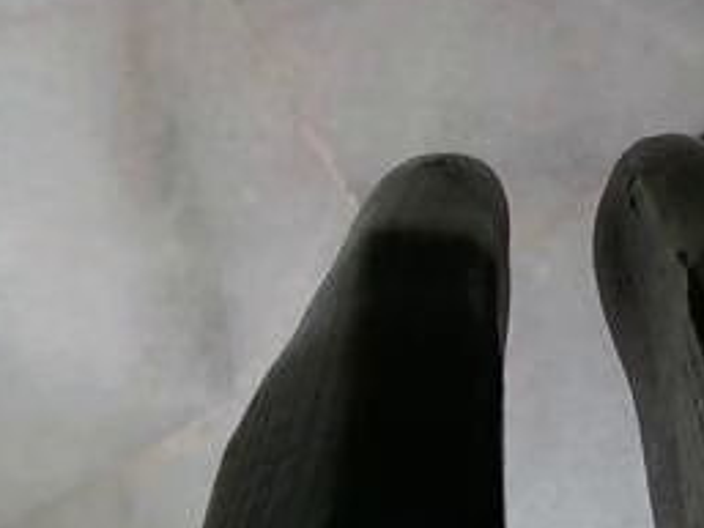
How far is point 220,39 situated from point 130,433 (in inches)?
9.77

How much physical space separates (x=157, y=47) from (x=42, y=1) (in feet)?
0.256

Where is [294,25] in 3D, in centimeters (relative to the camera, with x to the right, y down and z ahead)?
(-3.4, -14.1, 65.7)

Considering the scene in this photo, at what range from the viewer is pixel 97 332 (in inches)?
28.13

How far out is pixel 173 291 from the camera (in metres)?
0.700

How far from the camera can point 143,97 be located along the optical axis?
684 mm

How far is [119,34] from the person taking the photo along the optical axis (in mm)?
681

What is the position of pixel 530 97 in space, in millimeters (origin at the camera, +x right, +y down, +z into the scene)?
(103, -97, 635)

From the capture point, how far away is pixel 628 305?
0.282 ft

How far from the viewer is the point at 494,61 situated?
635mm

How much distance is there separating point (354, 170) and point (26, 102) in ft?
0.685

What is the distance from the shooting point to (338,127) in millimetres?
661

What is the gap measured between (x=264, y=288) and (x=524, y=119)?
187 millimetres

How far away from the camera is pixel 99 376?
2.357 ft

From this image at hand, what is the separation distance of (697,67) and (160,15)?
320 millimetres

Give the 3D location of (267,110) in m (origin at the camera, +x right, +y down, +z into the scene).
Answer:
(-0.050, -0.092, 0.669)

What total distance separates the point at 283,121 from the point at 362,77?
0.055m

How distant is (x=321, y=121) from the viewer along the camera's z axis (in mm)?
663
